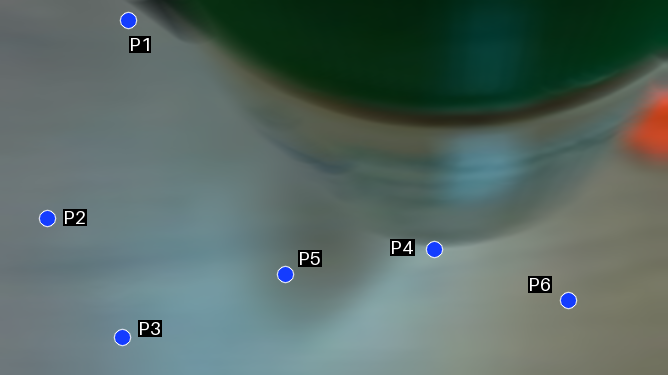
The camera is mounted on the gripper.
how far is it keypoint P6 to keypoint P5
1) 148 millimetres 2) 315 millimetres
1) 148 millimetres
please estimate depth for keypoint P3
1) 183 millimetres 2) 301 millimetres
2) 301 millimetres
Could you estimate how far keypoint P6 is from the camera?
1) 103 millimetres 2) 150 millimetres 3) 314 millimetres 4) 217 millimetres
3) 314 millimetres
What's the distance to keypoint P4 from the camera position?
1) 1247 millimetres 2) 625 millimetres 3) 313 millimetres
3) 313 millimetres
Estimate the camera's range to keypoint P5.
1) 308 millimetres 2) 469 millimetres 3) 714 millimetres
1) 308 millimetres
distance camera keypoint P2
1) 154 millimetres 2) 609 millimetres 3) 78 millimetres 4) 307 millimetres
4) 307 millimetres
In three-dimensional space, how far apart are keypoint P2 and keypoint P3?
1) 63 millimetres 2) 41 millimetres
1) 63 millimetres
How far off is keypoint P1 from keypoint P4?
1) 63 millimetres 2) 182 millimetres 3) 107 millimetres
2) 182 millimetres
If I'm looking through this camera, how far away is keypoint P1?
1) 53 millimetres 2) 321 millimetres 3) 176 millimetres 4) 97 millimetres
2) 321 millimetres
